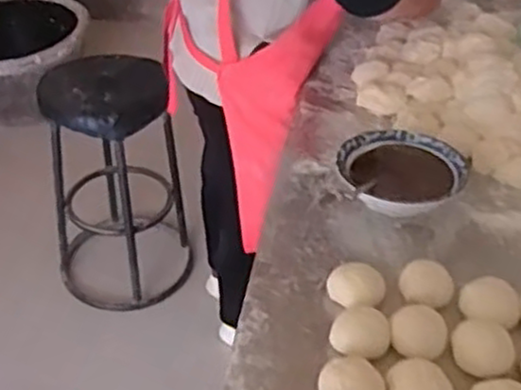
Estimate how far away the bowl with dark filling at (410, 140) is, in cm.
104.3
